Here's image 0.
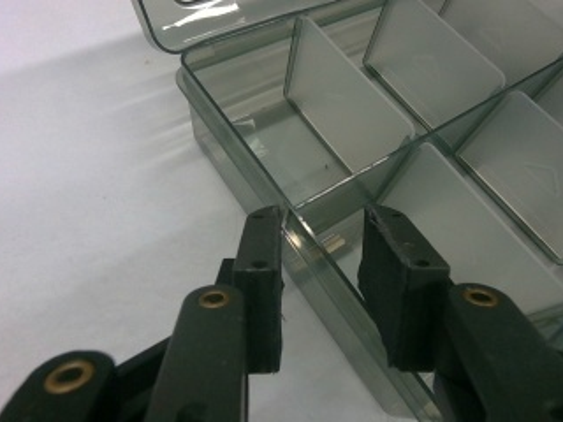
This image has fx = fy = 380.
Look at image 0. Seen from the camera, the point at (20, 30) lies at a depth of 381 mm.
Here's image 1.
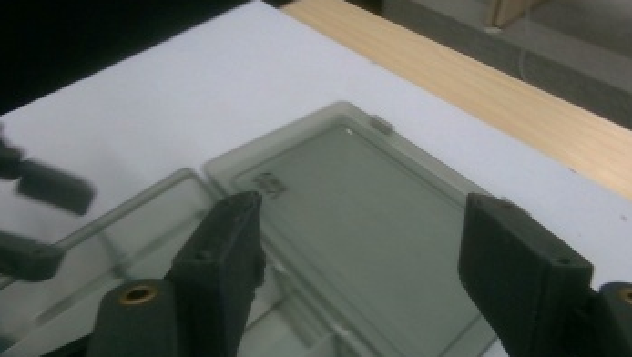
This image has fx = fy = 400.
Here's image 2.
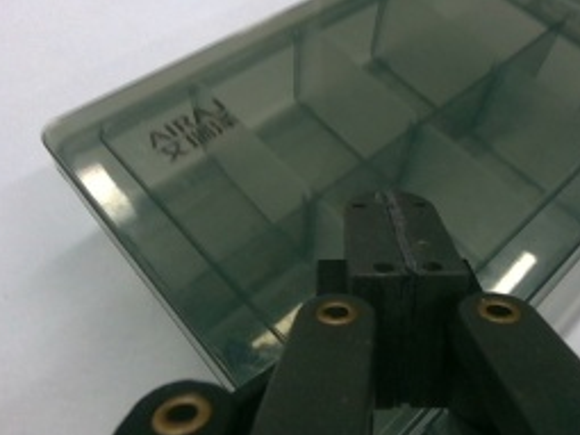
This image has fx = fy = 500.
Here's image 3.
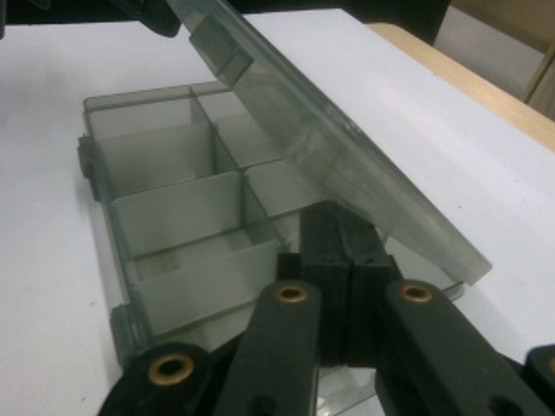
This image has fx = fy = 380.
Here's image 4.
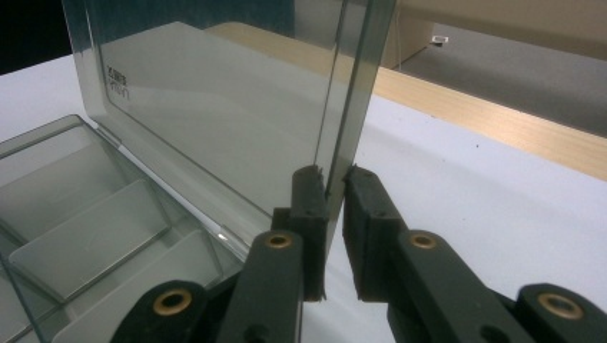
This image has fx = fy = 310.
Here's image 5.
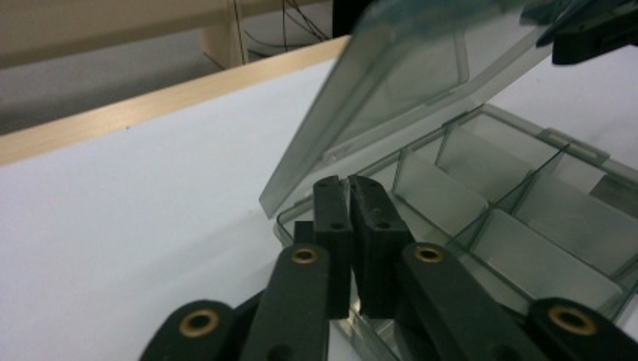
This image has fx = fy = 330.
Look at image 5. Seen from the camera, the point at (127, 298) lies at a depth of 239 mm.
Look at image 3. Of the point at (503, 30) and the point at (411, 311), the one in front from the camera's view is the point at (411, 311).
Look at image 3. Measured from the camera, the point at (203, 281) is 156 mm away.
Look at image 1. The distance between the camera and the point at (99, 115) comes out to 368 mm.
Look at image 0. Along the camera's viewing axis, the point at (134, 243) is 207 mm out.
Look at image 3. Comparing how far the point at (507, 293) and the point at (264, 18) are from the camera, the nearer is the point at (507, 293).
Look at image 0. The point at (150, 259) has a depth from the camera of 198 mm.
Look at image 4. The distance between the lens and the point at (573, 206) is 193 mm.
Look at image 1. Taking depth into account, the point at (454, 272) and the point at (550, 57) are 1635 mm apart.
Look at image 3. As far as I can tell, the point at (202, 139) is 227 mm from the camera.
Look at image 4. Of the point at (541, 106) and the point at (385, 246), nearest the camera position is the point at (385, 246).
